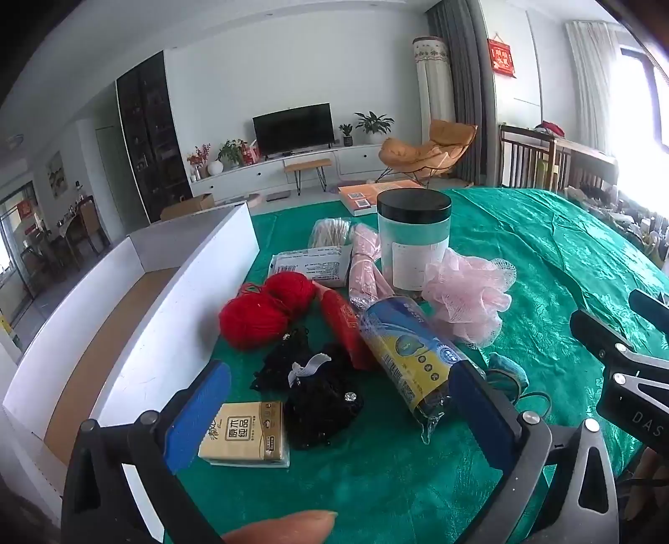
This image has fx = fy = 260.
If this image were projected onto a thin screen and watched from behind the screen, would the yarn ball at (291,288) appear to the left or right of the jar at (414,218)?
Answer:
Right.
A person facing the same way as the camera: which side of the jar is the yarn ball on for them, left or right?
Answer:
Left.
